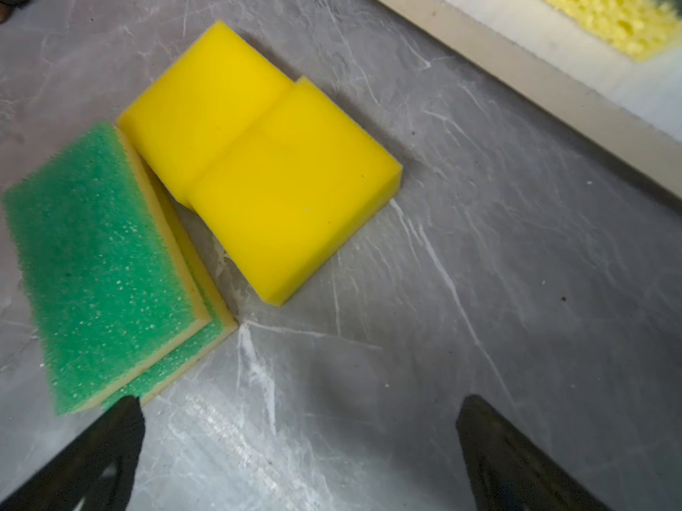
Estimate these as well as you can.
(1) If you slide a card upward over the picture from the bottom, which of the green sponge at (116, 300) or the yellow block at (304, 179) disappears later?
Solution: the yellow block
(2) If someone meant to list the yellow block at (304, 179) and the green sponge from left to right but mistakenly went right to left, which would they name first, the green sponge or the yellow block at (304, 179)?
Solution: the yellow block
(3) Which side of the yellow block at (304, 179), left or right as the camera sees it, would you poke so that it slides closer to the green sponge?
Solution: right
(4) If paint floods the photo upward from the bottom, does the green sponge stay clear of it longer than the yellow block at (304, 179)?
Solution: no
